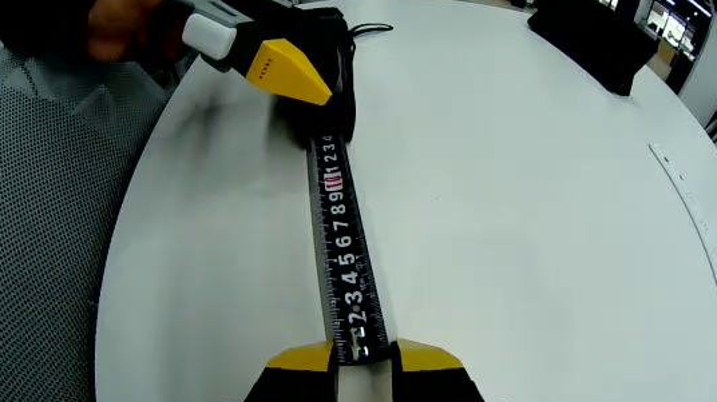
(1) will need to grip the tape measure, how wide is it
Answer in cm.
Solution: Approximately 2.5 cm
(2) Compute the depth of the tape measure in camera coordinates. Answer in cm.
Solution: Approximately 12.7 cm
